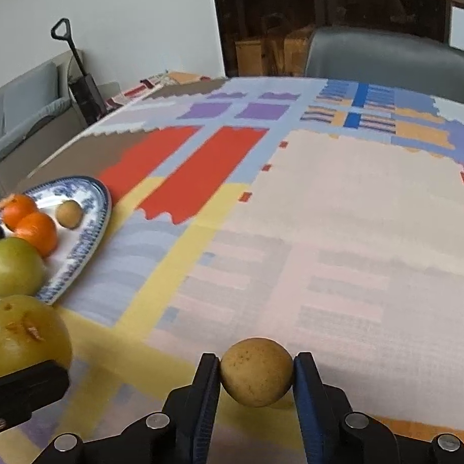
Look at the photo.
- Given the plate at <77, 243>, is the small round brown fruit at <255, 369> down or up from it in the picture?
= down
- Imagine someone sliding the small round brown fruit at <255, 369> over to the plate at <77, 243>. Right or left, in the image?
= left
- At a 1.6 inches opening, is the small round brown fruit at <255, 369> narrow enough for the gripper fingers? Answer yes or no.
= yes
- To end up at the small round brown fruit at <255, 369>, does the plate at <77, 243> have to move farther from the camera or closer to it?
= closer
